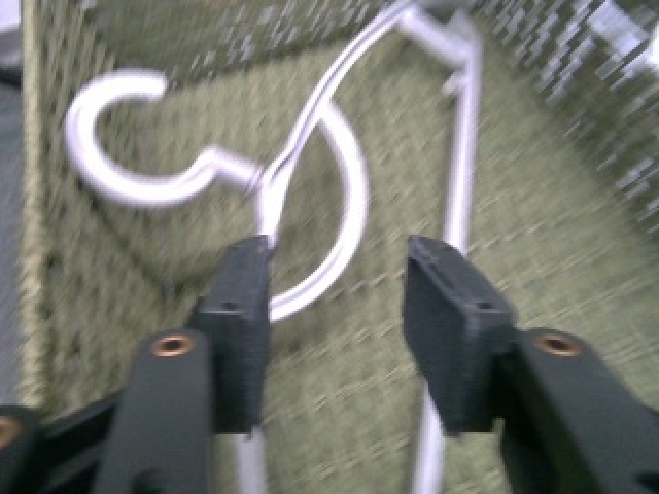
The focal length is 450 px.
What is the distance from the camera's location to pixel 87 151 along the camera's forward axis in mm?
161

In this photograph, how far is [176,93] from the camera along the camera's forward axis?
0.978 ft

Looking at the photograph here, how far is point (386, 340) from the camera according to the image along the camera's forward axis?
0.221 meters

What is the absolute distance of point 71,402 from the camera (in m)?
0.113

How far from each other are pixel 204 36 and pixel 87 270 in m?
0.194

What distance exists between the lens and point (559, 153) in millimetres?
264

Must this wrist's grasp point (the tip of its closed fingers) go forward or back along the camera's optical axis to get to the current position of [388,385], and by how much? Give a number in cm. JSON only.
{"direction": "forward", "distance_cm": 9.8}

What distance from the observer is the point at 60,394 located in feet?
0.358

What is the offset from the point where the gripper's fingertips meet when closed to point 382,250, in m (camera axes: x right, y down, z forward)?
(0.027, -0.006, 0.128)

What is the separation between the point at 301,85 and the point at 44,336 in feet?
0.773

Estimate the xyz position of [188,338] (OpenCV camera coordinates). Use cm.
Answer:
(-2.3, 1.5, 7.2)

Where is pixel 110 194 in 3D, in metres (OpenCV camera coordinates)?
(-0.086, -0.021, 0.168)

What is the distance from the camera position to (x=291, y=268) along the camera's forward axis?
0.792 feet

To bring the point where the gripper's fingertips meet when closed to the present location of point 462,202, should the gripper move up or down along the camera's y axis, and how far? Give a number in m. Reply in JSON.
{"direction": "up", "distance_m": 0.031}

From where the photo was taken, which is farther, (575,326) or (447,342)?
(575,326)

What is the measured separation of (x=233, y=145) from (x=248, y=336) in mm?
222

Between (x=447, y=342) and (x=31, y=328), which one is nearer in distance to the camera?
(x=447, y=342)

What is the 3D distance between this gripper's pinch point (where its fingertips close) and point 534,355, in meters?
0.055

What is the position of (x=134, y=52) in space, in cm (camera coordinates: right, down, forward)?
(-12.2, -12.2, 27.0)

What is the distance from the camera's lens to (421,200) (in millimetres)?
255

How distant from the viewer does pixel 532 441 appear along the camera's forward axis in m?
0.066

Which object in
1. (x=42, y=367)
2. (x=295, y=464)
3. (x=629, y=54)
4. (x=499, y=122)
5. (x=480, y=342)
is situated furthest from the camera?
(x=499, y=122)

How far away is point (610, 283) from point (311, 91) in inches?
7.95

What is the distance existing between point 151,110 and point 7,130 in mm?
1089

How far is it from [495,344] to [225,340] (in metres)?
0.045

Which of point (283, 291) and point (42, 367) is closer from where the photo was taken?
point (42, 367)

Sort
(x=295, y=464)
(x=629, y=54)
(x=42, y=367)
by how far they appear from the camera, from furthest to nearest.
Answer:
(x=629, y=54) → (x=295, y=464) → (x=42, y=367)
